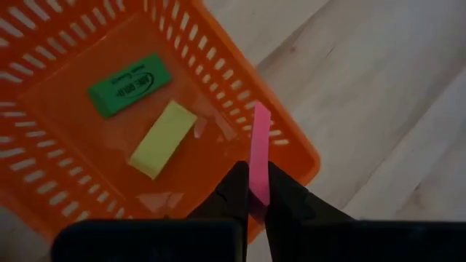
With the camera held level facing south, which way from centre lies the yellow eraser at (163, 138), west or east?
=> East
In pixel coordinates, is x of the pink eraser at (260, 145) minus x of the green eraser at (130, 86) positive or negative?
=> Positive
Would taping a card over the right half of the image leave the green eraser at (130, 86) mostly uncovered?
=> Yes
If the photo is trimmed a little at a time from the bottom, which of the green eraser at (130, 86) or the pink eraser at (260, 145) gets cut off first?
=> The pink eraser
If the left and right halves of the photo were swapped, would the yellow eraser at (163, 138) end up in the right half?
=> Yes
